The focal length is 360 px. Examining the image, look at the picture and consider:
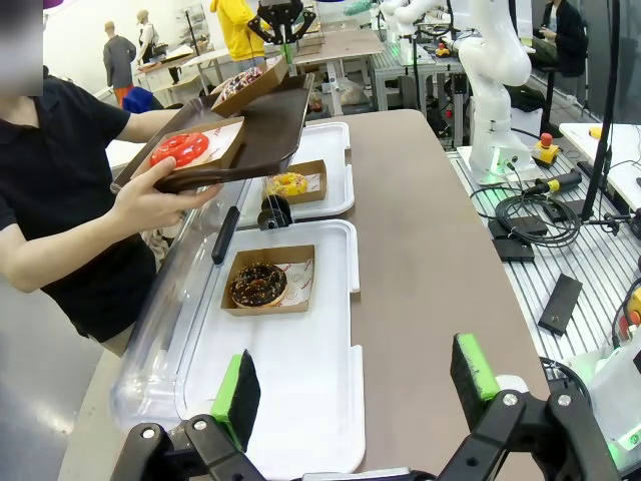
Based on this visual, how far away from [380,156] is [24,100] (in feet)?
2.632

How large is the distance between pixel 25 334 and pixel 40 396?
0.619 metres

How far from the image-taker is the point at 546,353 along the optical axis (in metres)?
0.556

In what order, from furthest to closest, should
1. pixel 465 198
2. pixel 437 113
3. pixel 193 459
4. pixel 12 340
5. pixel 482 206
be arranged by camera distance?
1. pixel 437 113
2. pixel 12 340
3. pixel 482 206
4. pixel 465 198
5. pixel 193 459

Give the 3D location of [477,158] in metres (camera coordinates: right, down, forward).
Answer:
(0.478, -0.263, 1.013)

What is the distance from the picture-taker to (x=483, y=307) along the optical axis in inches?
19.77

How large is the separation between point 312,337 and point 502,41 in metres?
0.805

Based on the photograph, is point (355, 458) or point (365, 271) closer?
point (355, 458)

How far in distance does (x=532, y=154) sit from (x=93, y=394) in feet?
6.922

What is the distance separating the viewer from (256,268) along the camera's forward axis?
60.4cm

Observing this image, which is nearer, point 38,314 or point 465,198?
point 465,198

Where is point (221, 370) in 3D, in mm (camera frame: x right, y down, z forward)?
(-140, 178, 487)

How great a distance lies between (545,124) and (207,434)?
265.6cm

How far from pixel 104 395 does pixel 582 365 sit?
6.035 feet

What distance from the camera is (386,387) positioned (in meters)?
0.439

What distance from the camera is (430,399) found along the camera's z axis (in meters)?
0.414

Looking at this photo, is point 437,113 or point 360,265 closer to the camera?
point 360,265

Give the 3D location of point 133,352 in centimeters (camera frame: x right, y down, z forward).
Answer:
(-29.2, 16.7, 50.3)

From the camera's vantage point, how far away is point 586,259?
0.698 meters

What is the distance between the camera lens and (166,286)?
628mm

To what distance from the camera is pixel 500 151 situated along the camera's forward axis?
93.7cm

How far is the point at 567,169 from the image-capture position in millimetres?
946

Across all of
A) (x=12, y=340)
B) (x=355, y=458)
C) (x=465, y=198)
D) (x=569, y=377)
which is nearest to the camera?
(x=355, y=458)
